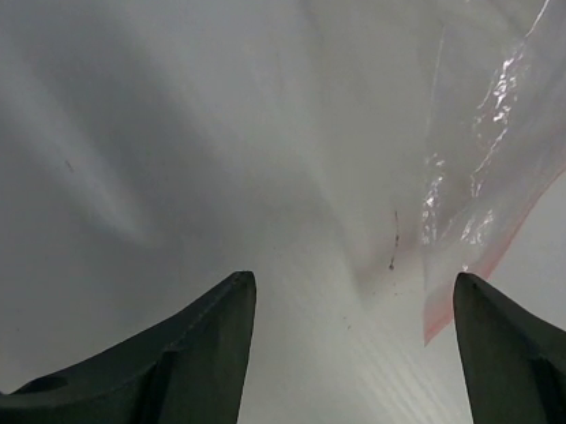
**Work out how far left or right the bag at (517, 89) is from the claw. Use millimetres.**
73 right

